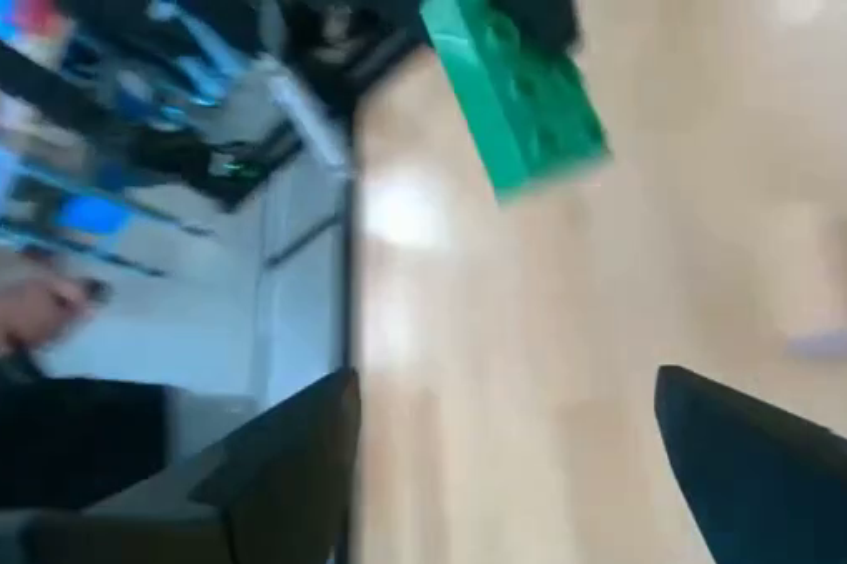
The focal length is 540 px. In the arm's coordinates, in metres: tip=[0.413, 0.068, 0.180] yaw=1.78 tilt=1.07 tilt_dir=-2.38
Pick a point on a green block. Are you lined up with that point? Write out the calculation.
Green block: at (516, 92)
Going straight down, the gripper lands at: (783, 483)
Gap right in the image: about 0.004 m
Gap up in the image: about 0.081 m
Image right, in the arm's axes = (cos(yaw), sin(yaw)) = (cos(1.78), sin(1.78)) = (-0.208, 0.978)
Image up, in the arm's axes = (-sin(yaw), cos(yaw)) = (-0.978, -0.208)
Move = gap right * image right + gap up * image up = 0.004 * (-0.208, 0.978) + 0.081 * (-0.978, -0.208) = (-0.080, -0.013) m
Target = tip + move = (0.413, 0.068) + (-0.080, -0.013) = (0.333, 0.055) m
Distance to move = sqrt((-0.080)^2 + (-0.013)^2) = 0.081 m
Lined up (within 0.02 m)? 0.081 >= 0.02, so no
